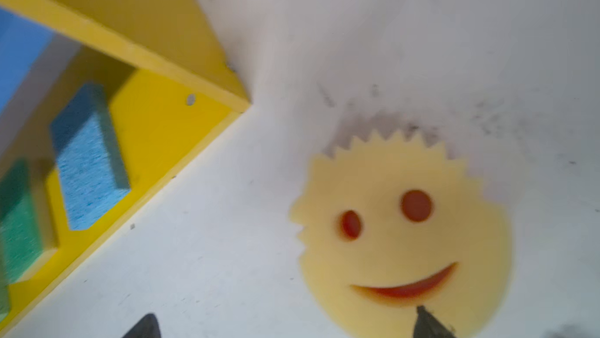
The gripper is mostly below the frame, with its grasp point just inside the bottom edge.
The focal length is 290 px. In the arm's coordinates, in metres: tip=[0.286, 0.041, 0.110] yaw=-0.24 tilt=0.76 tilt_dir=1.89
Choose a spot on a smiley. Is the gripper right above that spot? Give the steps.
Smiley: pixel (403, 246)
Spot straight below the gripper: (346, 284)
Offset right in the image ≈ 0.029 m
Offset up in the image ≈ 0.020 m
Image right, in the arm's axes = (cos(yaw), sin(yaw)) = (cos(-0.24), sin(-0.24)) = (0.971, -0.238)
Image up, in the arm's axes = (-sin(yaw), cos(yaw)) = (0.238, 0.971)
Move = offset right * image right + offset up * image up = 0.029 * (0.971, -0.238) + 0.020 * (0.238, 0.971) = (0.033, 0.013) m
Goal = tip + move = (0.286, 0.041) + (0.033, 0.013) = (0.319, 0.054) m
Length of the move = sqrt(0.033^2 + 0.013^2) = 0.035 m
Lined up (within 0.02 m)? 0.035 >= 0.02, so no
